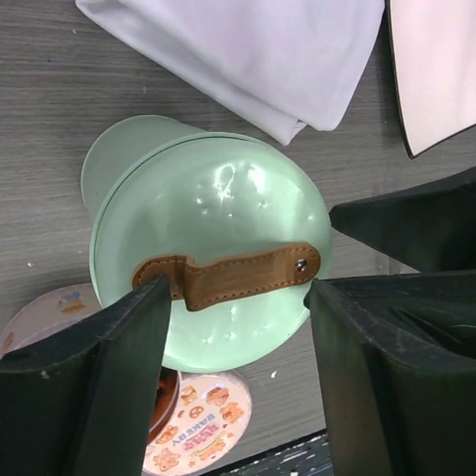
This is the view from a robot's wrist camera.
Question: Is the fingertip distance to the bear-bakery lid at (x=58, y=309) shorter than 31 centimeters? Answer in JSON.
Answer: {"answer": true}

